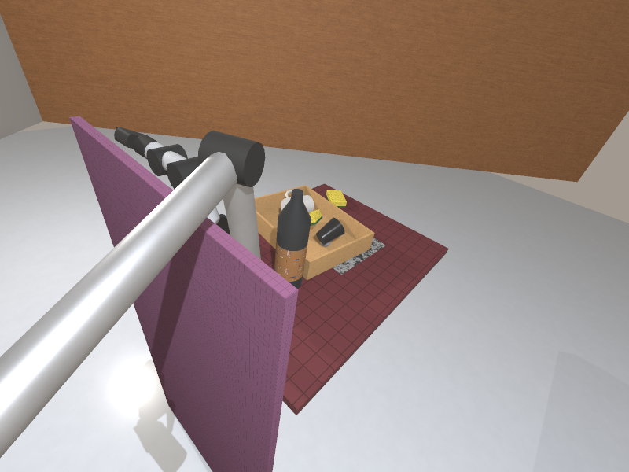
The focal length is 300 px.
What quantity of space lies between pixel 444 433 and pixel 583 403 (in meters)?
0.935

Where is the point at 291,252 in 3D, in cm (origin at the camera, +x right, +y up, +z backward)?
(-6.2, -4.3, -79.9)

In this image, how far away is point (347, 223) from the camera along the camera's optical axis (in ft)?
3.751

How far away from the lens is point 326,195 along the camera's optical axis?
1378 millimetres

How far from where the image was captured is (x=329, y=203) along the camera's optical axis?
118.9cm

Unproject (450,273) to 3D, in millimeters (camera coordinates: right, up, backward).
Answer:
(1148, -316, -2520)

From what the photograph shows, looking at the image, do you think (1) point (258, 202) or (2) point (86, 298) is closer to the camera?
(2) point (86, 298)

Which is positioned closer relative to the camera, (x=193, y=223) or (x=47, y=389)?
(x=47, y=389)

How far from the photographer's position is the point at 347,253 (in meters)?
1.011

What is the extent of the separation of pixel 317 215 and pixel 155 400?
1.231 m

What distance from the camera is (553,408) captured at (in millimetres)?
1678

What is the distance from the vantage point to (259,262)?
0.355 meters

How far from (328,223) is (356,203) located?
15.60 inches

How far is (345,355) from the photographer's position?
2.432ft

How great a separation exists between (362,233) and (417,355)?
1148 mm

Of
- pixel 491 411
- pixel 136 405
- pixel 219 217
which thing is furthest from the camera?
pixel 491 411

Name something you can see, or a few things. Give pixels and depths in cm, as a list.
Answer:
- cup (330, 231): 100.5 cm
- bottle (292, 239): 77.4 cm
- sponge (336, 198): 132.0 cm

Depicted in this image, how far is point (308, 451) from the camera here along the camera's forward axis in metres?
1.360
